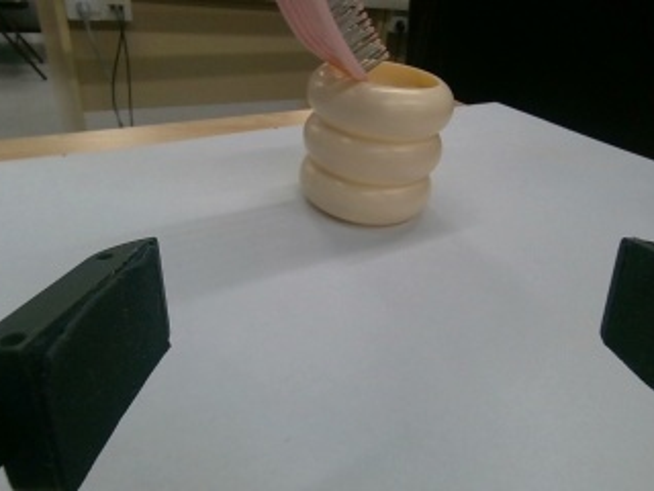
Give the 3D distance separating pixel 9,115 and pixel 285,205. Approximately 249.7 centimetres.
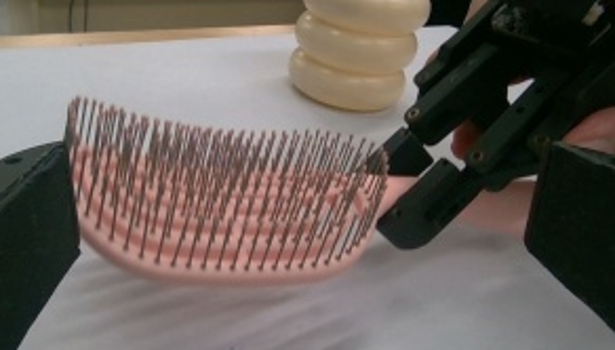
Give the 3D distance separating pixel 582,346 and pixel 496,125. Approximately 10.8 centimetres.
